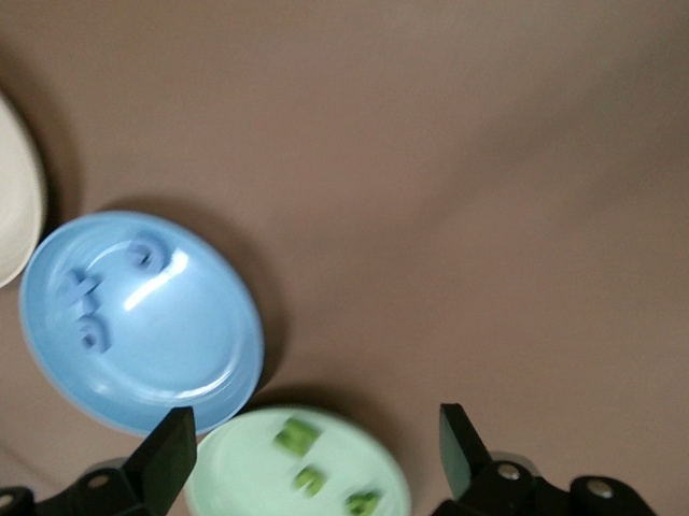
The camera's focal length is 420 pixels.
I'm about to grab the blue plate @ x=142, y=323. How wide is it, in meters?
I'd put it at 0.203 meters.

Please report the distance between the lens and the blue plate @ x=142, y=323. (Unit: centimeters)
About 35.3 centimeters from the camera.

